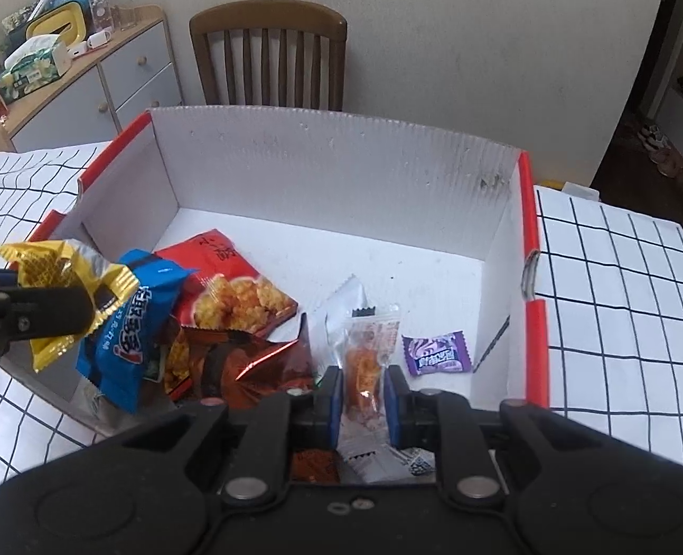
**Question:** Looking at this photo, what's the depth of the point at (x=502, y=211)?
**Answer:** 255 mm

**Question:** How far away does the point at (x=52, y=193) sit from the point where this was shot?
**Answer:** 374 mm

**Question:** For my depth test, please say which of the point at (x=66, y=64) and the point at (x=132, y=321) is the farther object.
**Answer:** The point at (x=66, y=64)

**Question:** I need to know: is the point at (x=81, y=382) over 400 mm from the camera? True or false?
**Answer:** False

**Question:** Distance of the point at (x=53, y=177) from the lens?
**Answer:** 392 mm

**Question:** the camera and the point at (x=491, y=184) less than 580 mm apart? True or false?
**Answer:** True

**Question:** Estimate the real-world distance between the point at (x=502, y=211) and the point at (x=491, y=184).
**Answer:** 24 mm

